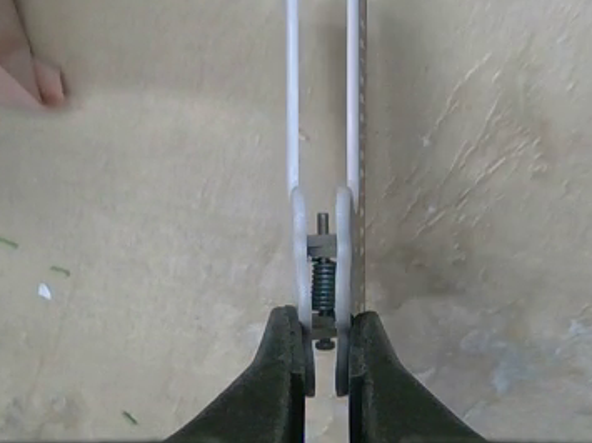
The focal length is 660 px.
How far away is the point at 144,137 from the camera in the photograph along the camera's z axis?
212mm

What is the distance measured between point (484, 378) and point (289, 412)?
125mm

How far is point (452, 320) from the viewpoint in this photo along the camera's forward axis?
0.196 metres

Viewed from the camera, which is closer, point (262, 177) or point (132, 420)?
point (262, 177)

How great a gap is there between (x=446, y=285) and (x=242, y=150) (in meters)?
0.074

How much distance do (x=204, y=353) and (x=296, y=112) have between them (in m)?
0.088

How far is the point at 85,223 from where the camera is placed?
0.226m

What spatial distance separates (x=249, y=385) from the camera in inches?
3.89

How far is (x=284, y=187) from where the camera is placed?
0.203 m

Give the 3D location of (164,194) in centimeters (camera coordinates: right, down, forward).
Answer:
(-4.2, -0.9, 21.5)

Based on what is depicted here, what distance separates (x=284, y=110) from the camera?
19.7cm

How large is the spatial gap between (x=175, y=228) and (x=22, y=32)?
0.079 meters

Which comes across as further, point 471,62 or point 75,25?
point 75,25

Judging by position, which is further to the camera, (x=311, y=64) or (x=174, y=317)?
(x=174, y=317)

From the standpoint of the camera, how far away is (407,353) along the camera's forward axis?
20.2 centimetres

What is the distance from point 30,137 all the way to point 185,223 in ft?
0.199

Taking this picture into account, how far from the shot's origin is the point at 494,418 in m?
0.199

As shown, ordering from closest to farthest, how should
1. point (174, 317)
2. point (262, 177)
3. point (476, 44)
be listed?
point (476, 44) → point (262, 177) → point (174, 317)

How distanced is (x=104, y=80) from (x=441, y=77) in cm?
10.5

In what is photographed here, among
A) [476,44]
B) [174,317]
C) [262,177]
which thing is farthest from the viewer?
[174,317]

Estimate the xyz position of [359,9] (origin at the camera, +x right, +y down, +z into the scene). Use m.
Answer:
(0.017, -0.057, 0.179)

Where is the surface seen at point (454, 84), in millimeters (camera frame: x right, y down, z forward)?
(44, -38, 181)

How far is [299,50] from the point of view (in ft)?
0.629
